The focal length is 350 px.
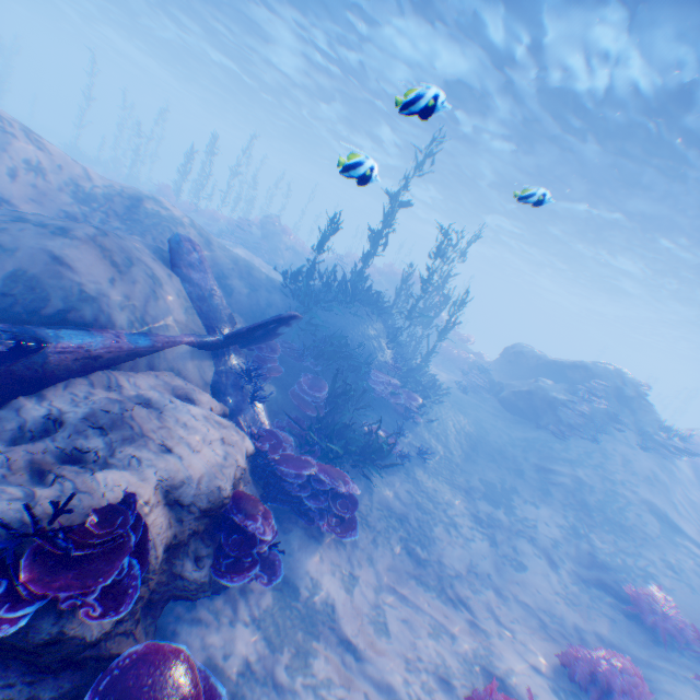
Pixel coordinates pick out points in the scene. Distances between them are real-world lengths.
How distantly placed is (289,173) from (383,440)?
7965 cm

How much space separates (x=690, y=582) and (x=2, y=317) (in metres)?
16.2

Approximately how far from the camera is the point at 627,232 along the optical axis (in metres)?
22.1

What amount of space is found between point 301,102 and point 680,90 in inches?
1034

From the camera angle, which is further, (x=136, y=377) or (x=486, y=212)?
(x=486, y=212)

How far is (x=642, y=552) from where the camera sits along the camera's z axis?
9938 mm

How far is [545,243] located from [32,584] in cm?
3840

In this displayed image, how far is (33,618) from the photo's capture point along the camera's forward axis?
273 cm

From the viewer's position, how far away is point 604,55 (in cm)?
1100

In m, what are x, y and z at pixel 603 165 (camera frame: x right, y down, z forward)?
(12.00, -8.74, 16.59)

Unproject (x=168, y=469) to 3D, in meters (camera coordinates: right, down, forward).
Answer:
(-2.09, 1.38, 4.04)

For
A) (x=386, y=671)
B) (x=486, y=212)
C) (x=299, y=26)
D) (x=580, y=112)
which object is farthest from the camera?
(x=486, y=212)

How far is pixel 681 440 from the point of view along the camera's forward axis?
13398 millimetres

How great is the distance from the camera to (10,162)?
7.65 m

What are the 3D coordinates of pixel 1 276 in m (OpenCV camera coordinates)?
(-4.81, -1.02, 4.84)

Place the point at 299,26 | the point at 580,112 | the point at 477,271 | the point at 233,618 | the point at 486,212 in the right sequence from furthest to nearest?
the point at 477,271, the point at 486,212, the point at 299,26, the point at 580,112, the point at 233,618

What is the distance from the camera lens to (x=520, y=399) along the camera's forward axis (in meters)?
15.5

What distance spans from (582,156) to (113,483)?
21.7 meters

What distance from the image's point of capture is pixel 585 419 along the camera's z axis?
14.3 meters

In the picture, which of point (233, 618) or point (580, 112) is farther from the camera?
point (580, 112)

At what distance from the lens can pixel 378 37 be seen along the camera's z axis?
51.7 feet

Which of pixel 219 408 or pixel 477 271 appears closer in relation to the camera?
pixel 219 408

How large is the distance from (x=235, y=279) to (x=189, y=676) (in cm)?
912
